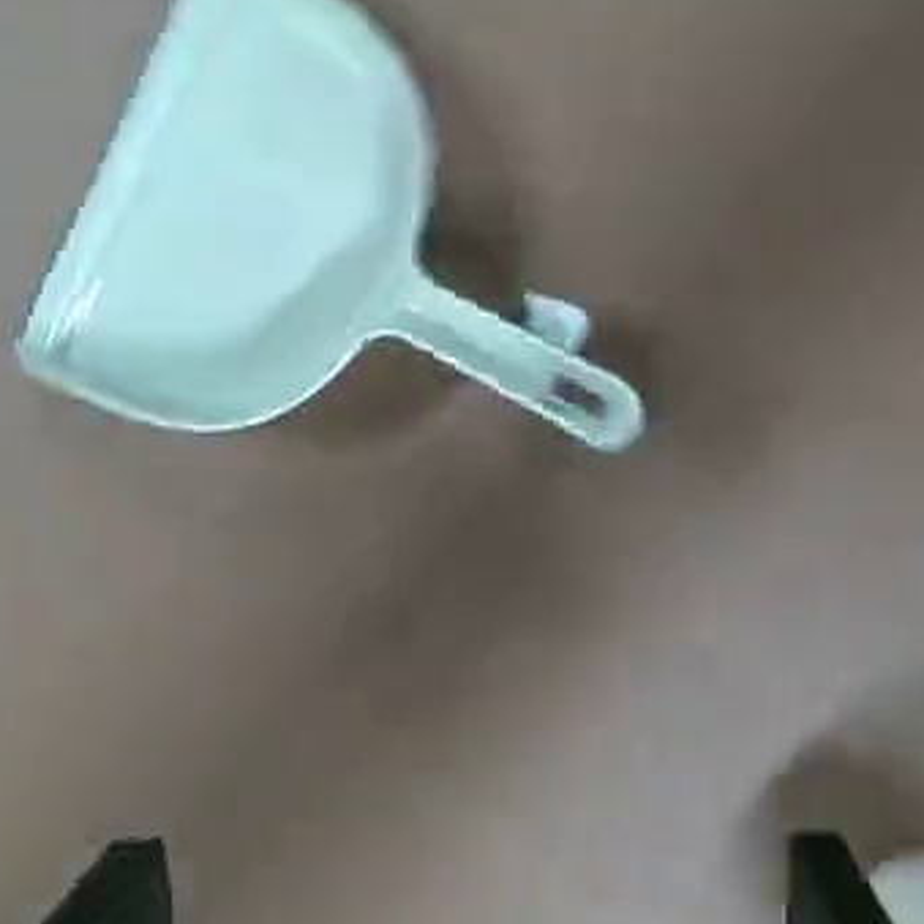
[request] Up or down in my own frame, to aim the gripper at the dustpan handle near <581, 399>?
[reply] Shift up.
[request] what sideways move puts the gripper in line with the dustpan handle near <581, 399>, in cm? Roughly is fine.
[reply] 2 centimeters right or so.
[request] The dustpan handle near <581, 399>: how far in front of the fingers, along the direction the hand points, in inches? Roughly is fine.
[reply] About 13 inches, forward only.
